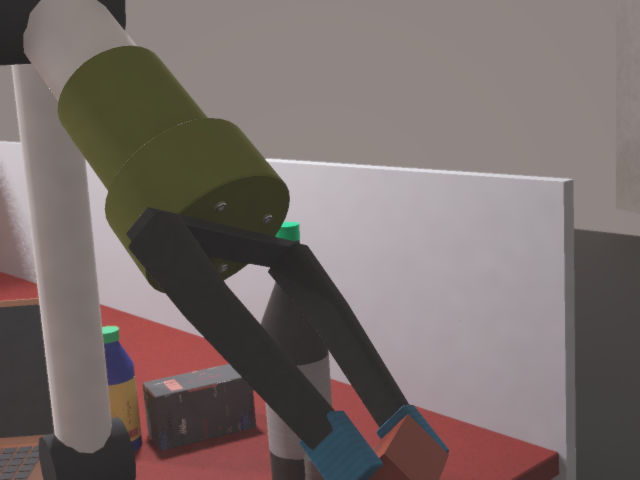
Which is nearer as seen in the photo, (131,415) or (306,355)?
(306,355)

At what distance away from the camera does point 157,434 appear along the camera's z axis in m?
1.157

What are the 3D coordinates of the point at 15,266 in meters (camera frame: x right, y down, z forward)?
(-0.737, 0.064, 2.189)

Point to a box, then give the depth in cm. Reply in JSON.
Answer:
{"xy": [198, 406], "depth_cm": 116.6}

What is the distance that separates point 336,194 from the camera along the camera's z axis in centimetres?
128.5

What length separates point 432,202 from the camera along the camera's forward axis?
1153 mm

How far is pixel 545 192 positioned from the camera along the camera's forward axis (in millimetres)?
1024

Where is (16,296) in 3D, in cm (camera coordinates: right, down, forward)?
(-67.2, 12.5, 200.3)

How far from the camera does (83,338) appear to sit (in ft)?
2.325

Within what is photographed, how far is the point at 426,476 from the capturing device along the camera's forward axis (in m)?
0.316

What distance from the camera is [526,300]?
107.1 centimetres

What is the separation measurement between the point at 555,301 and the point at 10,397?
2.323ft

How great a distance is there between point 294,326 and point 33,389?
42.0cm

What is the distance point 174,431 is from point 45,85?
2.022 feet

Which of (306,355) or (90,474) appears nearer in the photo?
(90,474)

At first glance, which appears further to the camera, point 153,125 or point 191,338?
point 191,338

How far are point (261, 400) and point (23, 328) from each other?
0.345 metres

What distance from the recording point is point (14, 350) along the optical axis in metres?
1.207
